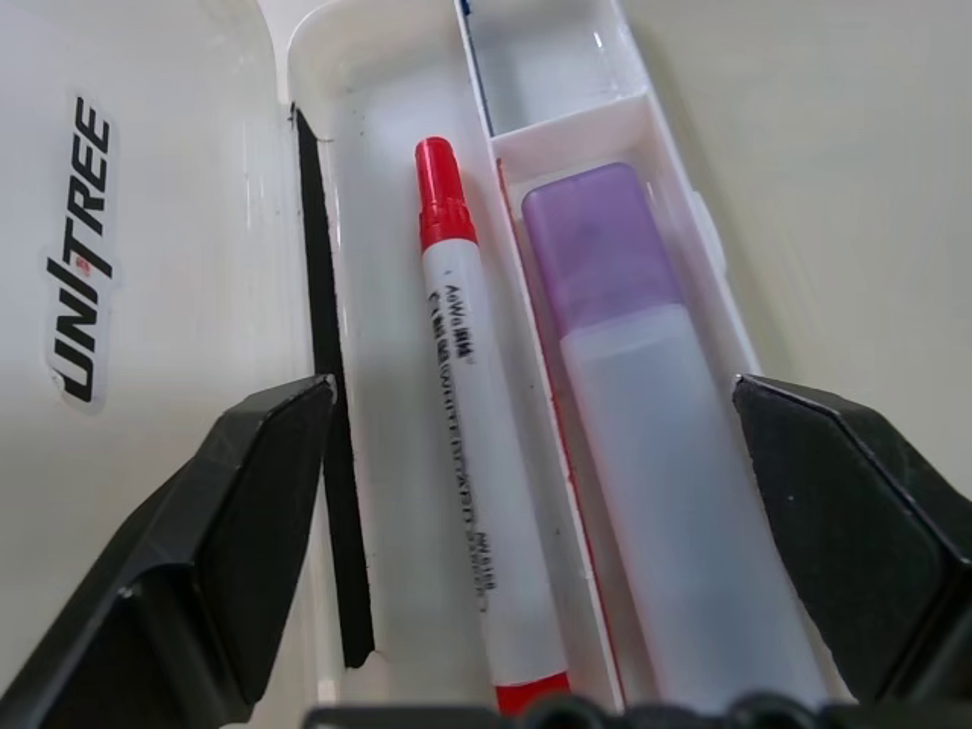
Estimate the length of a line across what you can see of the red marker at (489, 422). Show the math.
Actual span: about 1.4 cm
Edge pixels: (449, 430), (512, 418)
Apparent span = sqrt((512 - 449)^2 + (430 - 418)^2) = 64 px
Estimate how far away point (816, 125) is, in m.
0.142
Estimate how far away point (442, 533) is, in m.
0.130
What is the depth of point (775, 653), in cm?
10.2
